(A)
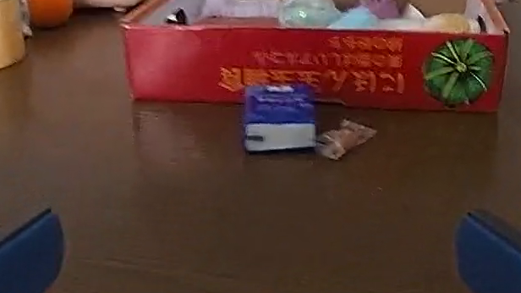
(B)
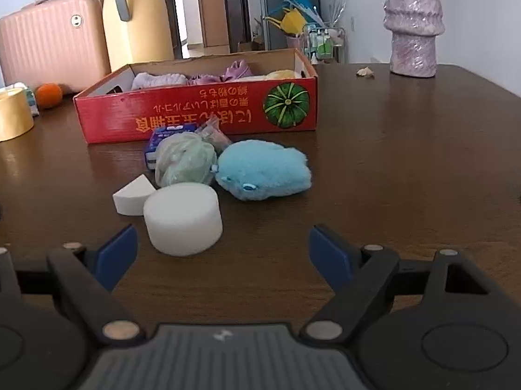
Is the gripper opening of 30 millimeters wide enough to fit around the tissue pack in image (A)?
Nope.

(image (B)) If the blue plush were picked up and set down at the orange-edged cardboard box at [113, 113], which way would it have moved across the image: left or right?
Left.

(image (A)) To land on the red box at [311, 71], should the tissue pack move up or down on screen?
Up.

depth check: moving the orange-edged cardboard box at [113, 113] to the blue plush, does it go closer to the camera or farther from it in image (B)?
Closer.

